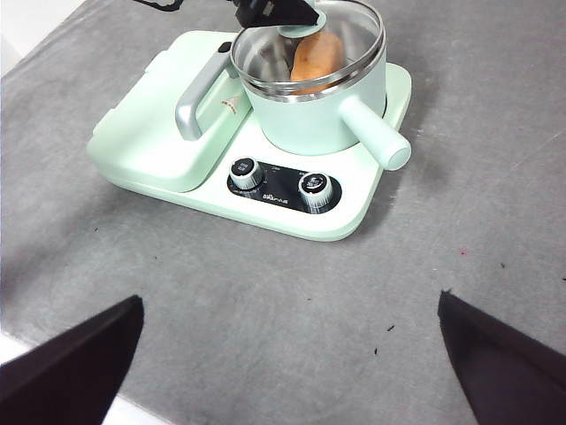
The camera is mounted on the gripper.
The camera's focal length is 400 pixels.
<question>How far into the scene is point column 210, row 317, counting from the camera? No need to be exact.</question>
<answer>about 0.42 meters</answer>
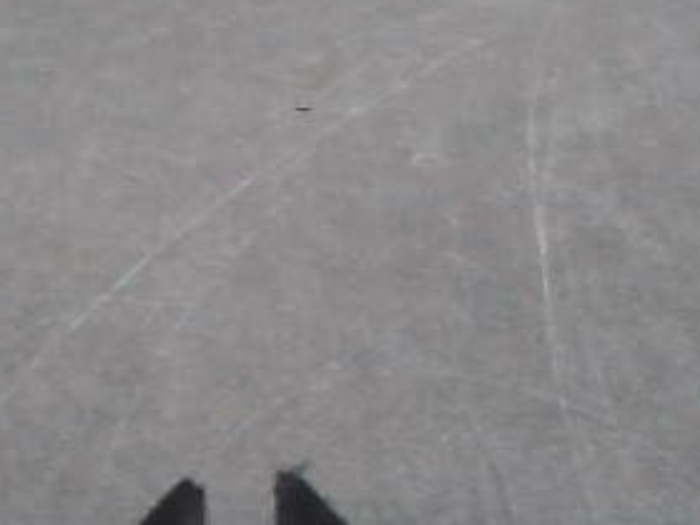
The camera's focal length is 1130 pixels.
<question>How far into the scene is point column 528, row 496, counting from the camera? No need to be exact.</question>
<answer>about 0.30 meters</answer>
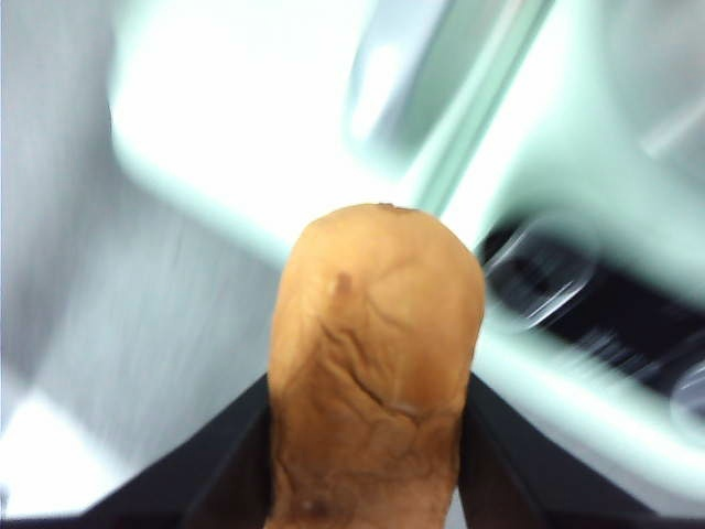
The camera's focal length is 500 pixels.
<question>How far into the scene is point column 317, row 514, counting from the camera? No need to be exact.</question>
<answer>about 0.09 meters</answer>
